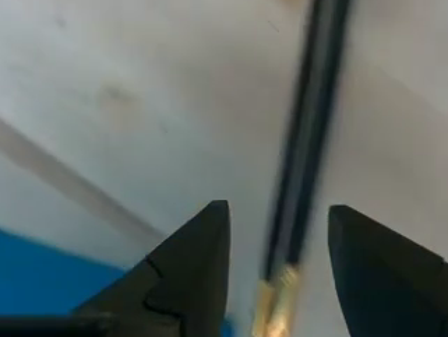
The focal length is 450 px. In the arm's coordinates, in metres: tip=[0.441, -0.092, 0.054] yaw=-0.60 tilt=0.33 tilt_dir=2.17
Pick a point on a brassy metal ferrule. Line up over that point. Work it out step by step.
Brassy metal ferrule: at (271, 315)
Spot straight below the gripper: (304, 179)
Offset right in the picture ≈ -0.011 m
Offset up in the picture ≈ -0.053 m
Picture right, in the arm's axes = (cos(yaw), sin(yaw)) = (cos(-0.60), sin(-0.60)) = (0.825, -0.565)
Picture up, in the arm's axes = (-sin(yaw), cos(yaw)) = (0.565, 0.825)
Move = offset right × picture right + offset up × picture up = -0.011 × (0.825, -0.565) + (-0.053) × (0.565, 0.825) = (-0.039, -0.038) m
Target = tip + move = (0.441, -0.092) + (-0.039, -0.038) = (0.402, -0.130) m
Distance to move = √((-0.039)² + (-0.038)²) = 0.054 m
Lined up to begin with (within 0.02 m)? 0.054 ≥ 0.02, so no
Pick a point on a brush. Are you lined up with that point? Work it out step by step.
Brush: at (311, 126)
Spot straight below the gripper: (304, 179)
Offset right in the picture ≈ 0.001 m
Offset up in the picture ≈ 0.018 m
Picture right, in the arm's axes = (cos(yaw), sin(yaw)) = (cos(-0.60), sin(-0.60)) = (0.825, -0.565)
Picture up, in the arm's axes = (-sin(yaw), cos(yaw)) = (0.565, 0.825)
Move = offset right × picture right + offset up × picture up = 0.001 × (0.825, -0.565) + 0.018 × (0.565, 0.825) = (0.011, 0.014) m
Target = tip + move = (0.441, -0.092) + (0.011, 0.014) = (0.452, -0.078) m
Distance to move = √(0.011² + 0.014²) = 0.018 m
Lined up (within 0.02 m)? 0.018 < 0.02, so yes
